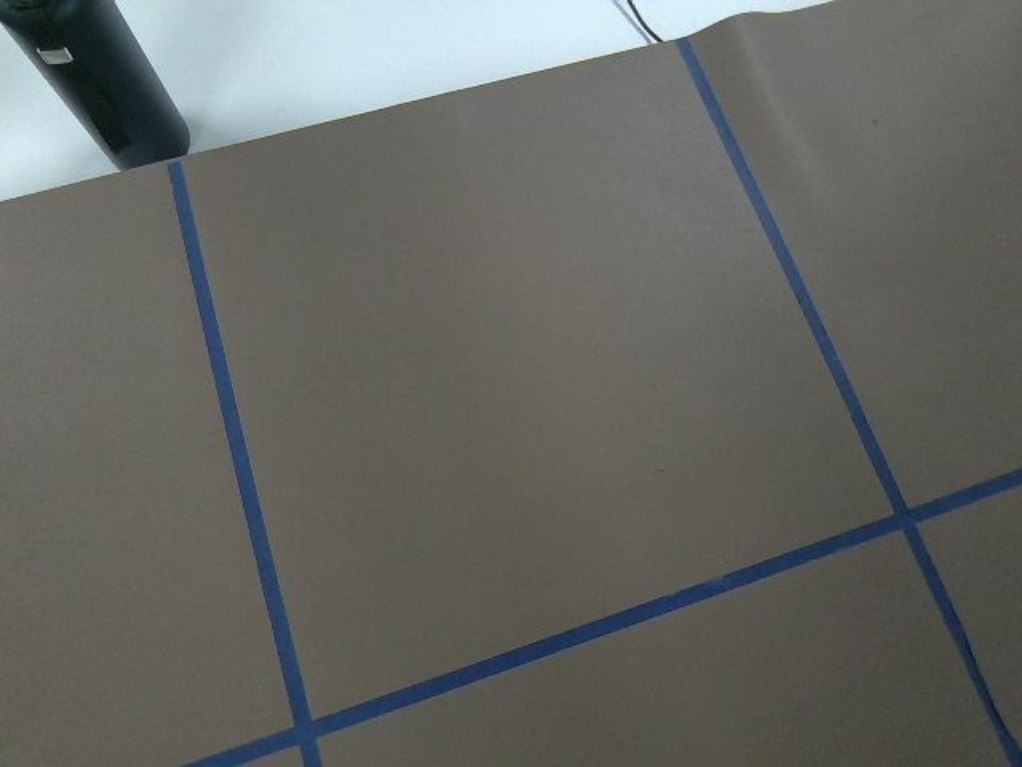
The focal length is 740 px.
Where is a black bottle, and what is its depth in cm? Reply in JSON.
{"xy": [101, 82], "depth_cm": 51.9}
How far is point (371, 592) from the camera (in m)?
0.46
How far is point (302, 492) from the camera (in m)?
0.47
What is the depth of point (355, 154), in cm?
54.4
